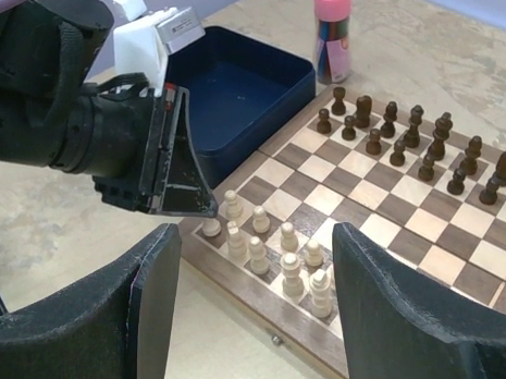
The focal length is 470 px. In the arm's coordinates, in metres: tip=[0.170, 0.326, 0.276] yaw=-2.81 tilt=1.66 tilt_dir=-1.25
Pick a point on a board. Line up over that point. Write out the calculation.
Board: pixel (320, 184)
Spot straight below the gripper: below the picture
Gap right in the picture ≈ 0.037 m
Gap up in the picture ≈ 0.234 m
Picture right, in the arm's axes = (cos(yaw), sin(yaw)) = (cos(-2.81), sin(-2.81)) = (-0.946, -0.326)
Picture up, in the arm's axes = (-sin(yaw), cos(yaw)) = (0.326, -0.946)
Move = gap right × picture right + gap up × picture up = 0.037 × (-0.946, -0.326) + 0.234 × (0.326, -0.946) = (0.041, -0.233) m
Target = tip + move = (0.170, 0.326) + (0.041, -0.233) = (0.211, 0.093) m
Length of the move = √(0.041² + (-0.233)²) = 0.237 m
Lined up already (within 0.02 m)? 0.237 ≥ 0.02, so no
